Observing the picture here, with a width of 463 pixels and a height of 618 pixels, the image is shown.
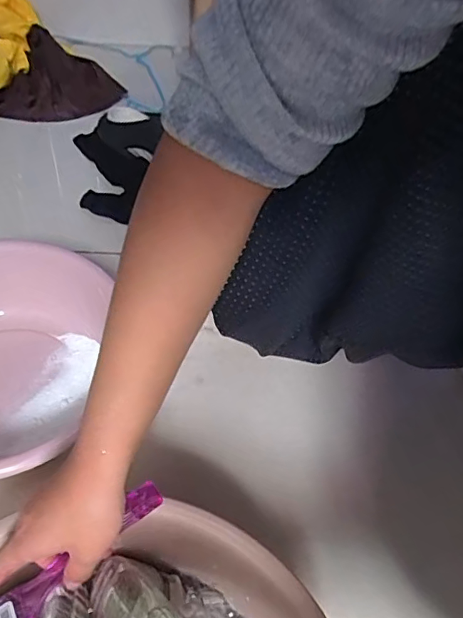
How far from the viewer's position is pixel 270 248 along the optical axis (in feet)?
1.414

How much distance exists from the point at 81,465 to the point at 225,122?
0.733ft

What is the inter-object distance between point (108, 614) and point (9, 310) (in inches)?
16.87

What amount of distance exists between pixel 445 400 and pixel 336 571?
0.251 meters

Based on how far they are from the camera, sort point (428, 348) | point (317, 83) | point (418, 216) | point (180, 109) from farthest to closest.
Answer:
1. point (428, 348)
2. point (418, 216)
3. point (180, 109)
4. point (317, 83)

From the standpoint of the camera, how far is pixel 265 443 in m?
0.614

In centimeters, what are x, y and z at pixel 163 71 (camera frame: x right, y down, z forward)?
(-17.5, -57.4, 134.6)

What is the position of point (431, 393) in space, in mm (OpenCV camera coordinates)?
(245, 109, 634)

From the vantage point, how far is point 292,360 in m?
0.659

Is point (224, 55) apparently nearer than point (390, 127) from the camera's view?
Yes

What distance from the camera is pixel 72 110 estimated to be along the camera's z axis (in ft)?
3.745

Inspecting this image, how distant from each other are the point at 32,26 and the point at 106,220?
26.28 inches

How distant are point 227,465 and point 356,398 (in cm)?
18.8

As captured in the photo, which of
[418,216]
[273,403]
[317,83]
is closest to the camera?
[317,83]

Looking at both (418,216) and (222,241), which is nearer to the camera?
(222,241)

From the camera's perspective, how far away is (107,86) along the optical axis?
1218 mm

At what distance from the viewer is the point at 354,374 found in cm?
66.2

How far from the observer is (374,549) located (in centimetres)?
52.9

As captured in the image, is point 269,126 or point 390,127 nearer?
point 269,126

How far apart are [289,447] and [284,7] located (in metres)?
0.475

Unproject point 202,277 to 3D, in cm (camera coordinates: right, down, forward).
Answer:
(-2.0, -1.8, 32.8)

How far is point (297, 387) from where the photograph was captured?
2.155ft

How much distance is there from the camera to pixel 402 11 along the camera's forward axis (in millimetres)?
238
